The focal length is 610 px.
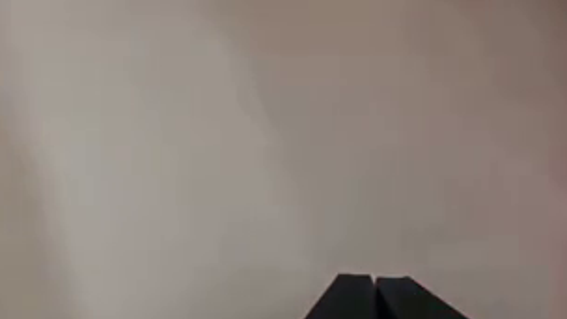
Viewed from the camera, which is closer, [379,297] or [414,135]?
[379,297]

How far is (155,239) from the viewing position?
0.122 meters

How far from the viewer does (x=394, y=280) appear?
0.100 metres

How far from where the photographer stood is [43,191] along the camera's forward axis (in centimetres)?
12.6

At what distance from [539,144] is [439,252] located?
0.033 m

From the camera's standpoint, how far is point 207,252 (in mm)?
121

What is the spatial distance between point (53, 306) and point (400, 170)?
7.4 cm

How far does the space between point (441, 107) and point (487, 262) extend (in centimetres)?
3.4

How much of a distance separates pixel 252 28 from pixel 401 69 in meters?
0.034

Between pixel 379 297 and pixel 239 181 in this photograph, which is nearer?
pixel 379 297

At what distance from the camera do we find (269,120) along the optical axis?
0.426 ft

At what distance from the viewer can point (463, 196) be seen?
4.87 inches

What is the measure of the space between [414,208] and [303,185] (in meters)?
0.023

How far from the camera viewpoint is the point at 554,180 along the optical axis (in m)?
0.124

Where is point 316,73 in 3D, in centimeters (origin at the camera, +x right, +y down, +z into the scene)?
(0.7, -1.8, 13.3)

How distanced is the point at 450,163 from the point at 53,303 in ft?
0.277

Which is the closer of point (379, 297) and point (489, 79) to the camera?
point (379, 297)

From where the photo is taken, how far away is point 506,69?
13.3 centimetres

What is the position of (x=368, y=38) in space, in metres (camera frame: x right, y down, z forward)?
(0.019, -0.027, 0.136)

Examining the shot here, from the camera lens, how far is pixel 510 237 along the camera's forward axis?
0.396 feet

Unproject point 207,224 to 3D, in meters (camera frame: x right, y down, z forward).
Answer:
(-0.015, 0.013, 0.123)
